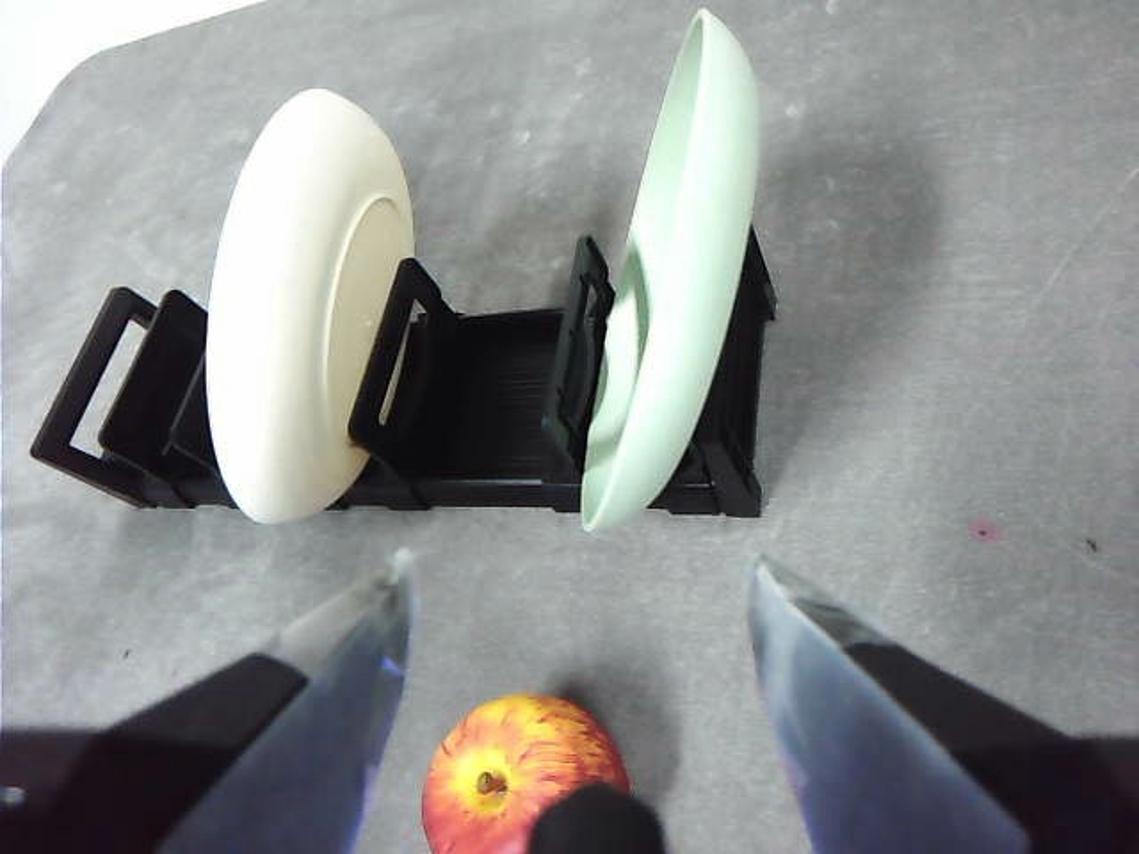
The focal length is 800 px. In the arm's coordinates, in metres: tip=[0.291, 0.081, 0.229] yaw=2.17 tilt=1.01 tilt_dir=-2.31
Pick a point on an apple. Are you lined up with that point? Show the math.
Apple: at (518, 783)
Where the gripper would land if lowered vertically: (778, 801)
Offset right in the picture ≈ -0.080 m
Offset up in the picture ≈ 0.000 m
Picture right, in the arm's axes = (cos(yaw), sin(yaw)) = (cos(2.17), sin(2.17)) = (-0.564, 0.826)
Picture up, in the arm's axes = (-sin(yaw), cos(yaw)) = (-0.826, -0.564)
Move = offset right × picture right + offset up × picture up = -0.080 × (-0.564, 0.826) + 0.000 × (-0.826, -0.564) = (0.045, -0.066) m
New position = tip + move = (0.291, 0.081) + (0.045, -0.066) = (0.336, 0.015) m
Length of the move = √(0.045² + (-0.066)²) = 0.080 m
Lined up (within 0.02 m)? 0.080 ≥ 0.02, so no
